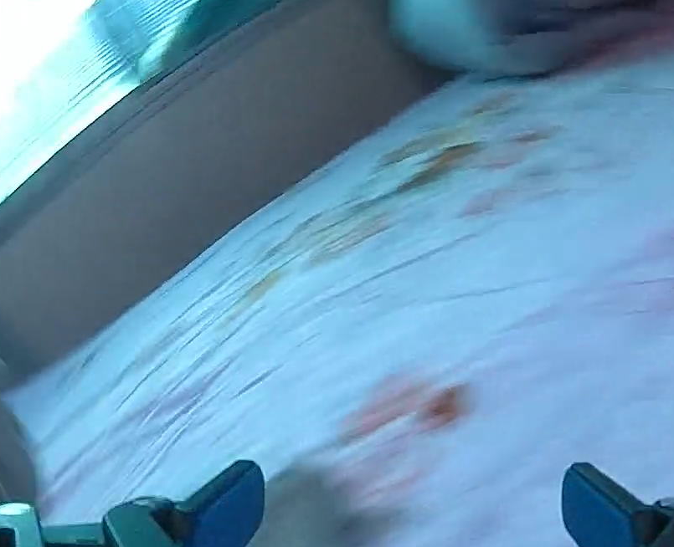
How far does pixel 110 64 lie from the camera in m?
1.801

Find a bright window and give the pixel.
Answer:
[12, 10]

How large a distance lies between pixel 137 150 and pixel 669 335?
1715 millimetres

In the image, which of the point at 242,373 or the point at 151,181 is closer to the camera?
the point at 242,373

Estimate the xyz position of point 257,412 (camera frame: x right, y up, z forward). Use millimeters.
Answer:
(-66, -111, 494)

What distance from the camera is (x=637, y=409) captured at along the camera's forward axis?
25.1 cm

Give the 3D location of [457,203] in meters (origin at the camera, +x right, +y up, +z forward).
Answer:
(0.121, 0.072, 0.624)

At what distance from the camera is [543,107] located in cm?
75.2

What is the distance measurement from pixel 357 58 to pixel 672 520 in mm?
1834

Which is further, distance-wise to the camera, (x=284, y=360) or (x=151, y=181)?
(x=151, y=181)

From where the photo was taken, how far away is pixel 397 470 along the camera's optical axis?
1.062 ft

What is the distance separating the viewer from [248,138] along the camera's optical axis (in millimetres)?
1798

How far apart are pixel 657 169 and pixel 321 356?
309 mm

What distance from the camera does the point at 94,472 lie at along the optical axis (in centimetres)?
62.0

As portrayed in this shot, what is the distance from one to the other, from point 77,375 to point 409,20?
0.974m

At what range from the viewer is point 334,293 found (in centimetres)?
61.7

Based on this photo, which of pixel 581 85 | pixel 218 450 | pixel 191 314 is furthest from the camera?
pixel 191 314

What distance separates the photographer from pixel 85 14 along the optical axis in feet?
5.738
